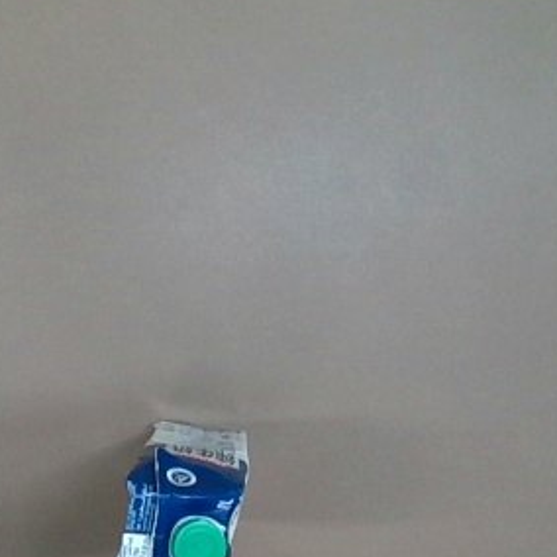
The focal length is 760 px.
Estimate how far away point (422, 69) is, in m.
0.581
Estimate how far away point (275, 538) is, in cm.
63.8
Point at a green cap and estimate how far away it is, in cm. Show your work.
Pixel: (199, 538)
Edge pixels: (169, 551), (226, 551)
Apparent size = 226 − 169 = 57 px
True size ≈ 3.2 cm
Distance from the camera = focal length × true size ÷ apparent size = 760 × 3.2 ÷ 57 = 42.7 cm
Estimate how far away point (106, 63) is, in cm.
59.0
